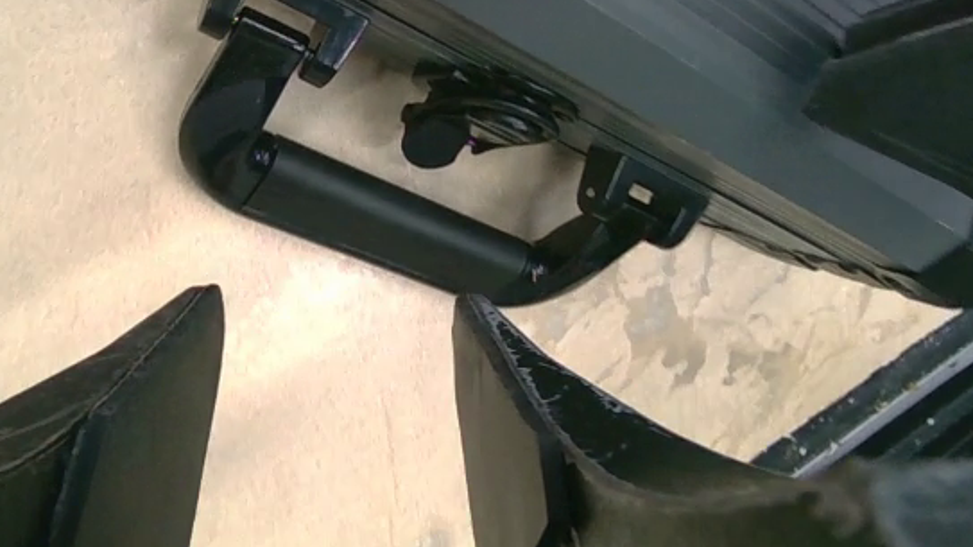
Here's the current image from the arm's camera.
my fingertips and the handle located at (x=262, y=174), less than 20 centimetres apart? yep
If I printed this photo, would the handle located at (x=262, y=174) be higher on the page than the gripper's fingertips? yep
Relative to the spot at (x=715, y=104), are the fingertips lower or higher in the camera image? lower
